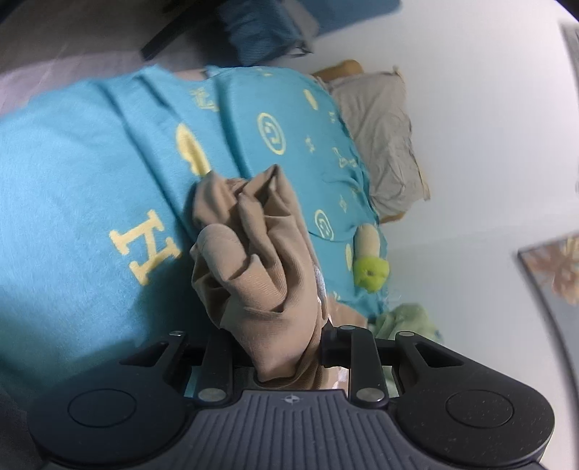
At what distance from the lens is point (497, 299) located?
953 mm

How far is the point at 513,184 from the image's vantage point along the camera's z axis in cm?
112.3

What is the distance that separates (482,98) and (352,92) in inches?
28.29

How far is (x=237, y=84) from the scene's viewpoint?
0.348 metres

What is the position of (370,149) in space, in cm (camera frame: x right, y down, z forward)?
(32.9, -43.6, 104.9)

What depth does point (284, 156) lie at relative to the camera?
42.9 centimetres

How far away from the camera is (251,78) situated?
40.3cm

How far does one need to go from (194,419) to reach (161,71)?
0.294 metres

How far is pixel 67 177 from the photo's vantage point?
118 mm

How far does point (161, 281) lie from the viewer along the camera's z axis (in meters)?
0.172

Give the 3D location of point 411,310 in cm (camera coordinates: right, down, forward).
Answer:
(31.5, 15.2, 65.3)

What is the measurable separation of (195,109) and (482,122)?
1421 mm

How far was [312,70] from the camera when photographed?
1.101 metres

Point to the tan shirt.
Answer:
(261, 260)

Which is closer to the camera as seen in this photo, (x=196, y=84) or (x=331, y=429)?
(x=331, y=429)

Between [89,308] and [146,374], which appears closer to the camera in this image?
[146,374]

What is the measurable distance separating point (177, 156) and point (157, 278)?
0.343 feet

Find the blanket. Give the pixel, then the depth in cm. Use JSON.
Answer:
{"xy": [72, 203], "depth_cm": 12.1}
